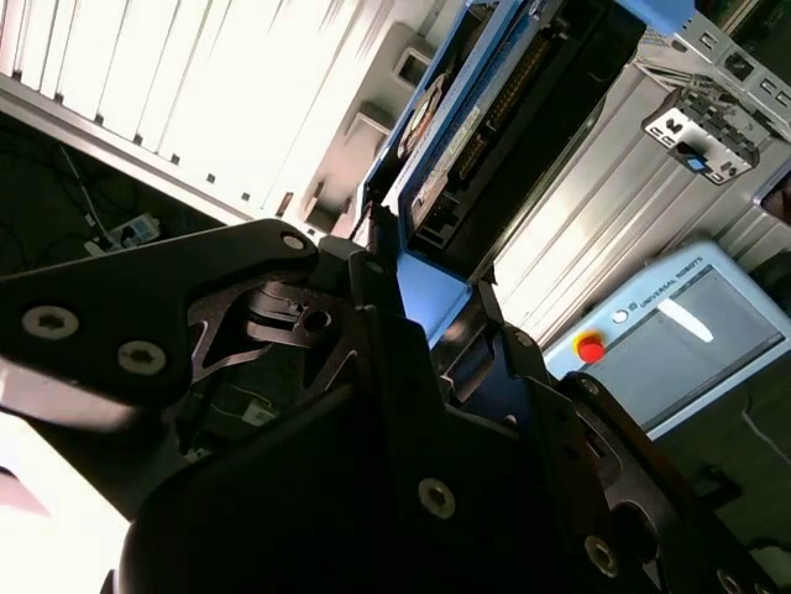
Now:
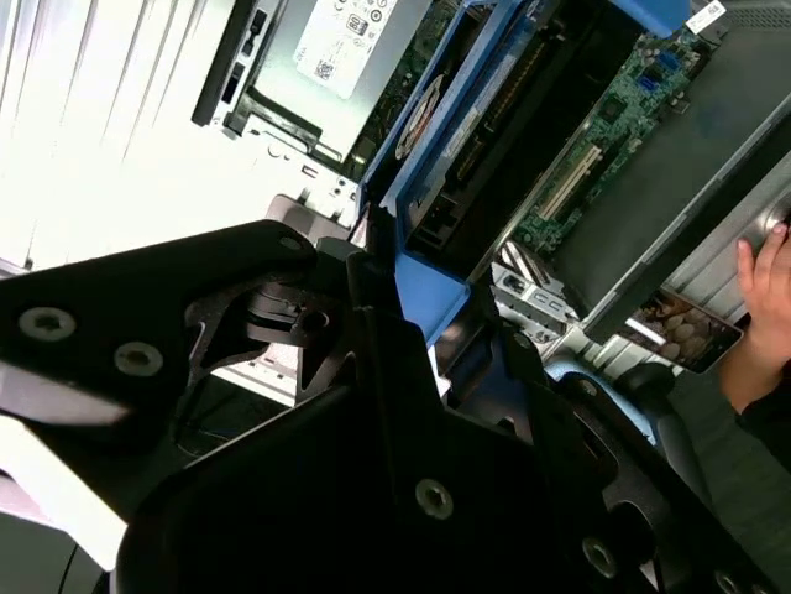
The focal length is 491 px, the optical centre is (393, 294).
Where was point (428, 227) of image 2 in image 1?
moved
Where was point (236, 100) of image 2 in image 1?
out of view
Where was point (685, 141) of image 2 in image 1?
out of view
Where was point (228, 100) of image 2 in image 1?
out of view
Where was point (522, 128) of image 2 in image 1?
moved
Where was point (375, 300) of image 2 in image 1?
on the gripper
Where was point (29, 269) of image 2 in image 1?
[99, 124]
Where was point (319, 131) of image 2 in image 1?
out of view
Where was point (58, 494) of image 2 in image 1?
on the gripper
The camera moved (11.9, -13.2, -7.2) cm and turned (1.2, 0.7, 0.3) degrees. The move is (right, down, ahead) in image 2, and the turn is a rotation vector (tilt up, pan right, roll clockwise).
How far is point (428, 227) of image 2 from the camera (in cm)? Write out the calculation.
Match in image 1: it moved, so can't triangulate
Depth by eye ≈ 13.8 cm
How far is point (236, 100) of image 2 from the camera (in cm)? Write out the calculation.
Match in image 1: out of view, so can't triangulate
Depth by eye ≈ 31.7 cm
